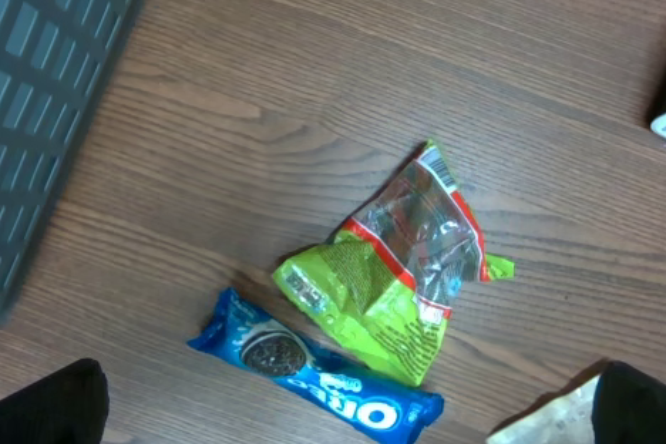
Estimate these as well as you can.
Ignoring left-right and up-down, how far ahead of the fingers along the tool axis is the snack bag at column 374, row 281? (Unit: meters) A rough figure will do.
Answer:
Estimated 0.22 meters.
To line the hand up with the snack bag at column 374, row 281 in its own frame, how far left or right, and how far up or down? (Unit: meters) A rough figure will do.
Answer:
Move the gripper 0.02 meters right and 0.12 meters down.
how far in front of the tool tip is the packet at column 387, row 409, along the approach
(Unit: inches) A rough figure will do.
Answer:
Something like 7 inches.
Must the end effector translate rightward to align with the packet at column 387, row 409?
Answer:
Yep.
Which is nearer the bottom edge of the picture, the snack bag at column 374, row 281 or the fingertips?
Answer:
The fingertips are nearer the bottom of the picture than the snack bag at column 374, row 281.
